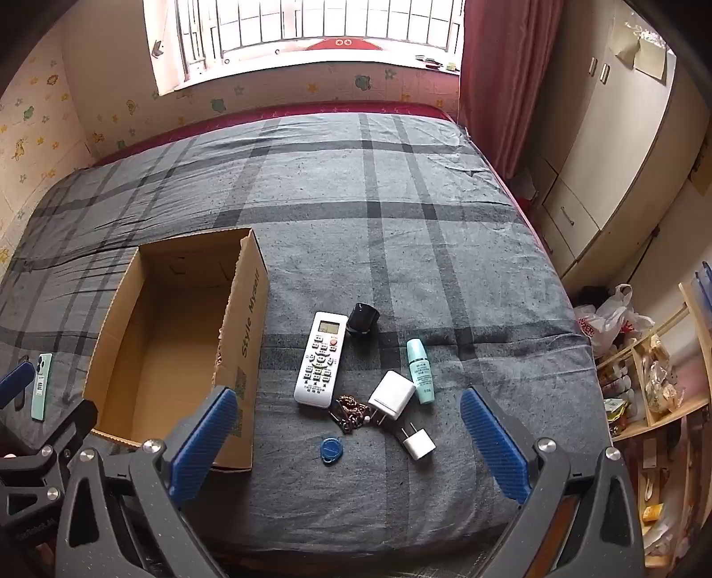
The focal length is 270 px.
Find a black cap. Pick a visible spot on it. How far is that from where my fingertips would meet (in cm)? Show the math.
Where the fingertips would meet: at (353, 383), depth ≈ 12.9 cm
Black cap: at (363, 319), depth ≈ 36.4 cm
Ahead = object depth − fingertip depth = 36.4 − 12.9 = 23.5 cm
Right of the fingertips ≈ 1.5 cm
Down from the fingertips ≈ -2.2 cm
Distance = √(ahead² + right² + down²) = √(23.5² + 1.5² + (-2.2)²) = 23.7 cm
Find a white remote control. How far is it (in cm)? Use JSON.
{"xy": [321, 359], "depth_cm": 34.8}
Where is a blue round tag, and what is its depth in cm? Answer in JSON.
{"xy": [329, 450], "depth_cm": 29.4}
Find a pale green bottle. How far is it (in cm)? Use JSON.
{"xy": [419, 371], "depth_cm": 33.4}
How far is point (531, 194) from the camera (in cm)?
106.7
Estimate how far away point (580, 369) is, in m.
0.322
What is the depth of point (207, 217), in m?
0.523
